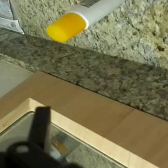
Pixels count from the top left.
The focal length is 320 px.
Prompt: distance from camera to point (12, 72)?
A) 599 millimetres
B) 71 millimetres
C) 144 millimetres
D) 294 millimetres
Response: A

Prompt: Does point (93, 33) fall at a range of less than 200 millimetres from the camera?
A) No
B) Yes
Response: A

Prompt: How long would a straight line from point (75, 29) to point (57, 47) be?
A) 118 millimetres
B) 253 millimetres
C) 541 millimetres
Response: B

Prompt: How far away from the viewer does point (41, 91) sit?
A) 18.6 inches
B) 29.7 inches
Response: A

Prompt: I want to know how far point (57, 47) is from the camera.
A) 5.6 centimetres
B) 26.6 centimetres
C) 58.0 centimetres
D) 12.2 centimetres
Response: C

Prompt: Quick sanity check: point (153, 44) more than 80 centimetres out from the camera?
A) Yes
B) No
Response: B

